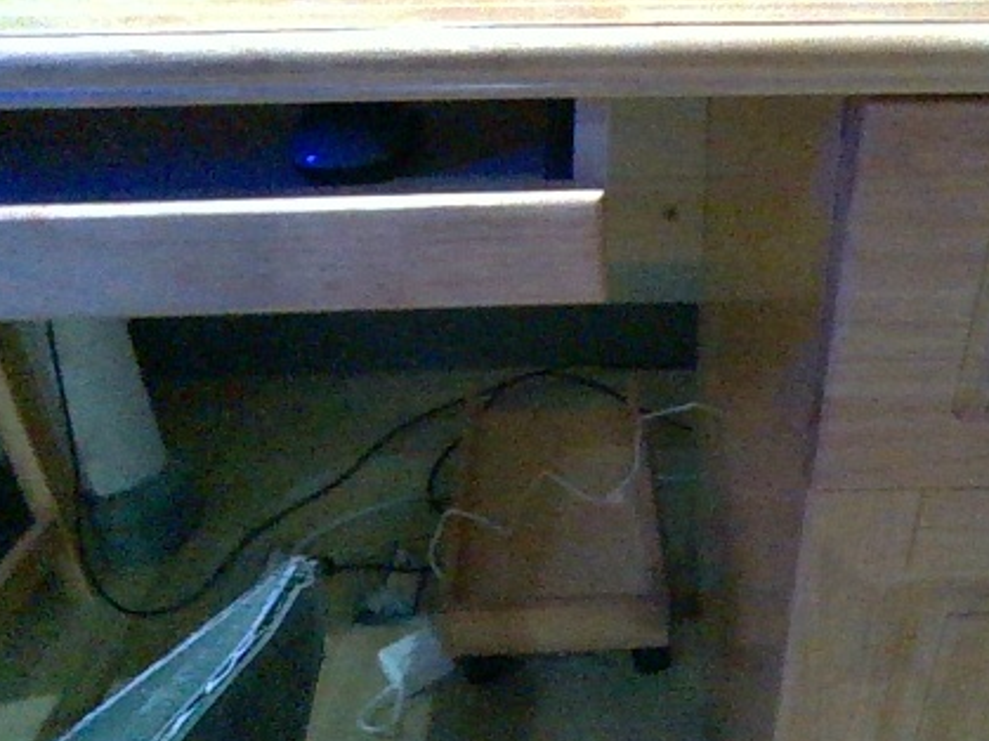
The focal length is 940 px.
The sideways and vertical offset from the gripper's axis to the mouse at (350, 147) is 11.3 centimeters left and 3.2 centimeters down.
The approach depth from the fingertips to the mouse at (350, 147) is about 28.3 centimeters.
